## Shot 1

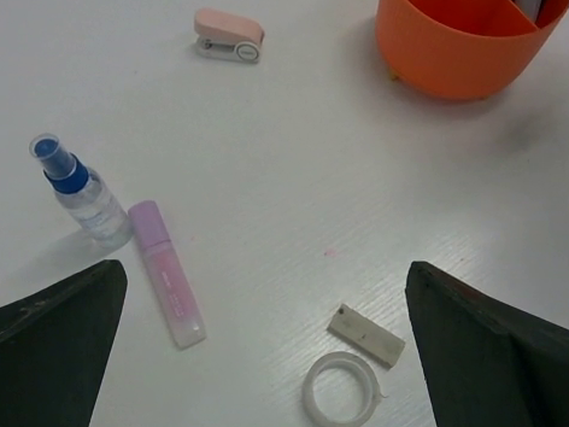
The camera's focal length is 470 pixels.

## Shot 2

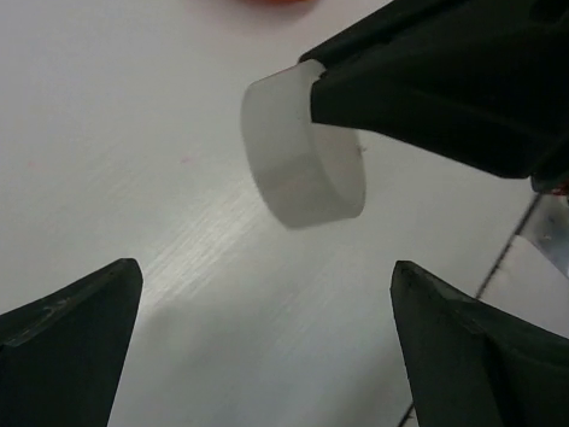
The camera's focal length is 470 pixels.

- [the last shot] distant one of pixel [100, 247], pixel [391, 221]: pixel [391, 221]
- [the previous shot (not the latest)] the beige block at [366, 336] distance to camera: 0.34 meters
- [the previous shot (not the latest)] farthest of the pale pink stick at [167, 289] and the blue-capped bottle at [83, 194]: the pale pink stick
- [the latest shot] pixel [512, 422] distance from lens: 0.07 meters
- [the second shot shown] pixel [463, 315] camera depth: 0.10 meters
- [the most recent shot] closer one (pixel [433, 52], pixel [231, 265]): pixel [433, 52]
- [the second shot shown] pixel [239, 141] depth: 0.39 meters
